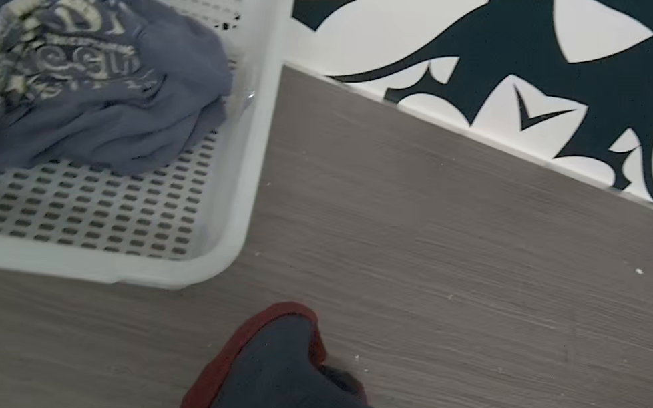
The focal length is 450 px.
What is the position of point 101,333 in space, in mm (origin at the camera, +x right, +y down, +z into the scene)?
(-164, 91, 340)

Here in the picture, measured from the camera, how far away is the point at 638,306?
0.476 metres

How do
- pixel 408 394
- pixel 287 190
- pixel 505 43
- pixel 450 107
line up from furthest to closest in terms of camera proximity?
1. pixel 450 107
2. pixel 505 43
3. pixel 287 190
4. pixel 408 394

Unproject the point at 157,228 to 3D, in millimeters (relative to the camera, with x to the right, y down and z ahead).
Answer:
(-138, 21, 388)

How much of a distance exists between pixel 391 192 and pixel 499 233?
0.431 feet

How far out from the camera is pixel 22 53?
355 mm

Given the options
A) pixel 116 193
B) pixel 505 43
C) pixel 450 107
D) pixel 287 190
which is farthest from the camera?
pixel 450 107

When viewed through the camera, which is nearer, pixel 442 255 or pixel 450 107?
pixel 442 255

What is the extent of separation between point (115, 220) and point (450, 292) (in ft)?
1.000

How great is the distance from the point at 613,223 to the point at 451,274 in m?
0.267

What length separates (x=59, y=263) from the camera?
258 mm

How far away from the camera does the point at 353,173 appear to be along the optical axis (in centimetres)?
48.4

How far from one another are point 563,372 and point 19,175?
0.508m

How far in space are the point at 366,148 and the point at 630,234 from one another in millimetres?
360

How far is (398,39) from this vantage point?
1.725ft

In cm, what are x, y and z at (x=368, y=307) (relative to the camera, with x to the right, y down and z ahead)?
(4.0, 8.9, 39.9)

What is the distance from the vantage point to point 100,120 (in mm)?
372

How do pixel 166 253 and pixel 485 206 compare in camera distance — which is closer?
pixel 166 253

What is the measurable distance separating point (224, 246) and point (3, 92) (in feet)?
0.651

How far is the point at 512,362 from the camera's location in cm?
40.0

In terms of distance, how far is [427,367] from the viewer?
1.241 ft

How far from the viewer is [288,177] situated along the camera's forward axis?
460 mm

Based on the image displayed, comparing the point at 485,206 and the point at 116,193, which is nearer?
the point at 116,193
